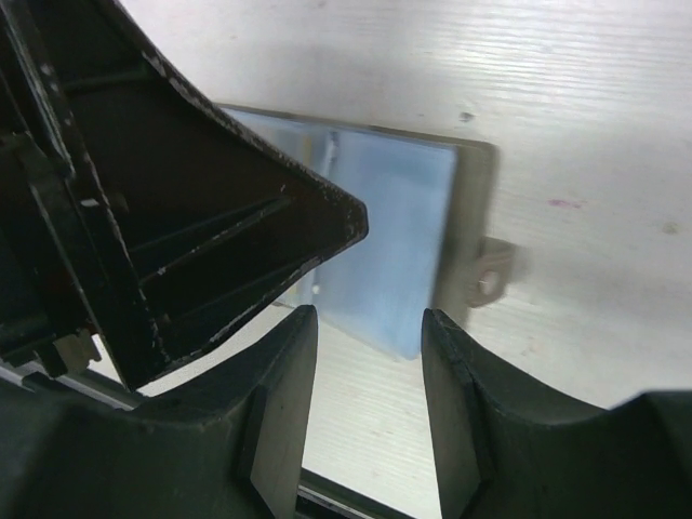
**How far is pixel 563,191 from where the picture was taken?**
0.191 m

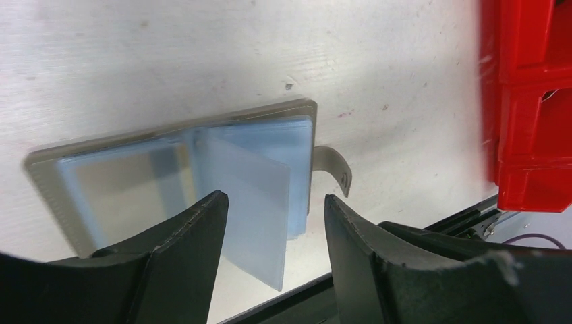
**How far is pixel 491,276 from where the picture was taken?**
0.034 m

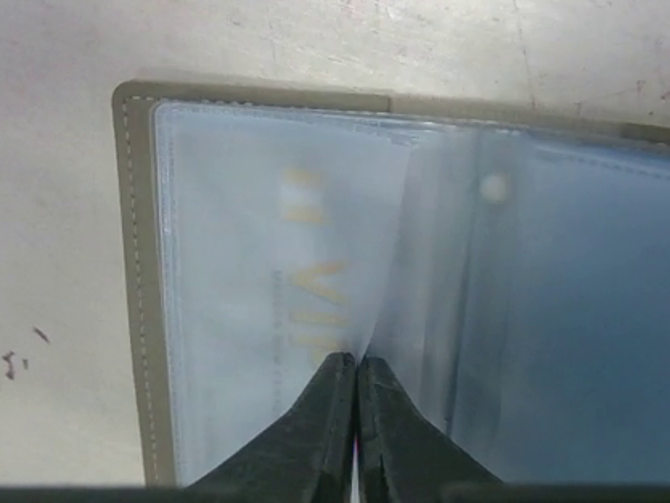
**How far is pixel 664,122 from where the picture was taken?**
0.121 m

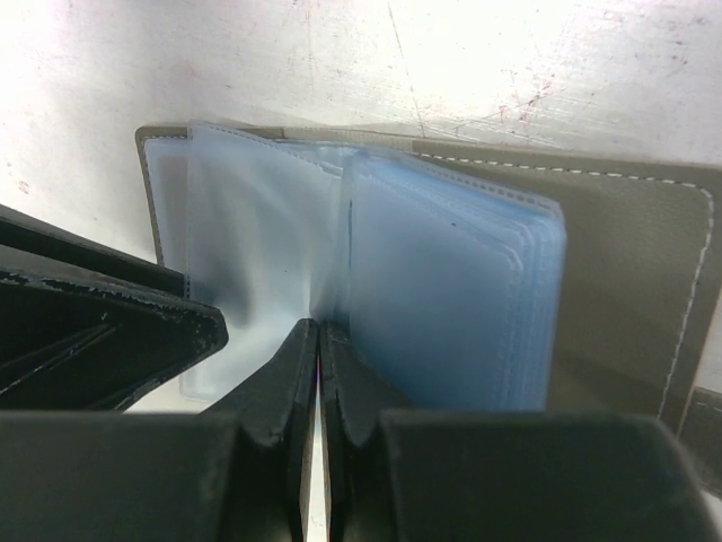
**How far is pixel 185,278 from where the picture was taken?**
0.162 m

